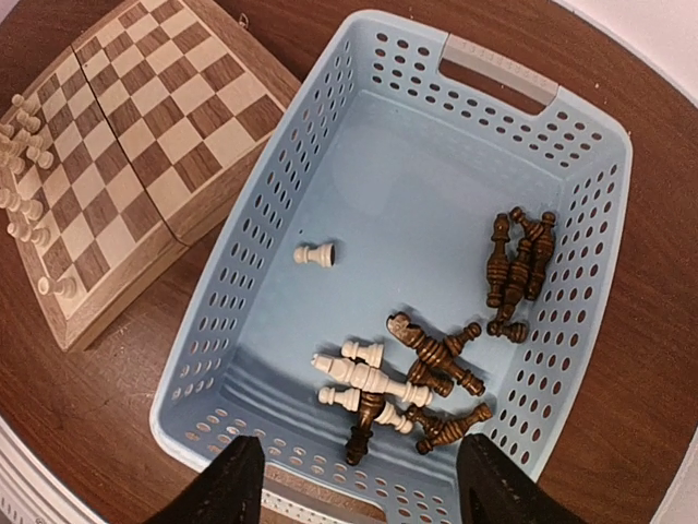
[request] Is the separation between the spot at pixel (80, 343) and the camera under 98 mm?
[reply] no
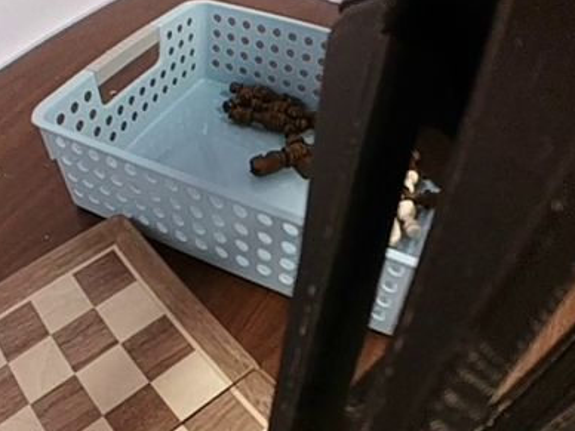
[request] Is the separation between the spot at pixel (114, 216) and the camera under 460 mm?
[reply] yes
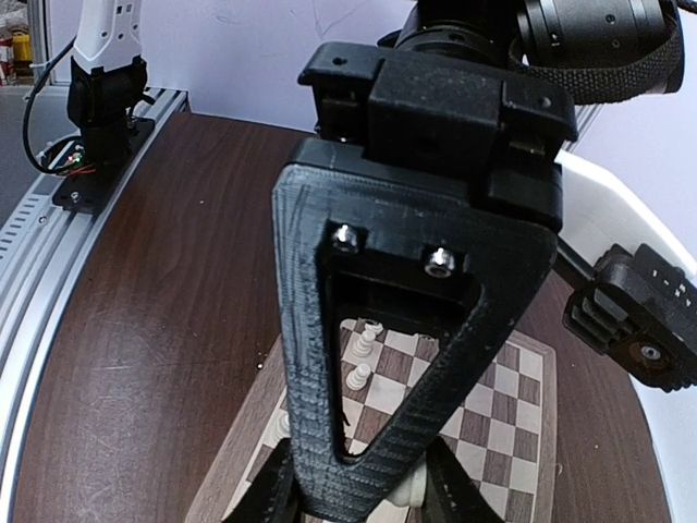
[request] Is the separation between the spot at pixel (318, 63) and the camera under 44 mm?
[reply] no
